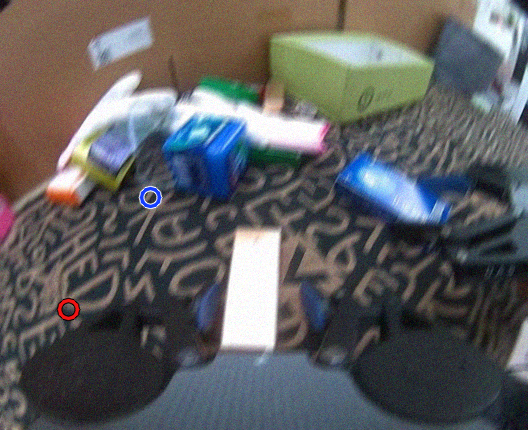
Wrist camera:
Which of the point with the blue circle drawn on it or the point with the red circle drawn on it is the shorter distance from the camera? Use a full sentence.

Of the point with the red circle drawn on it and the point with the blue circle drawn on it, the one nearer the lens is the point with the red circle drawn on it.

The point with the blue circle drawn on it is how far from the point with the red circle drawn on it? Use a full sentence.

The segment joining the point with the red circle drawn on it and the point with the blue circle drawn on it has a length of 5 inches.

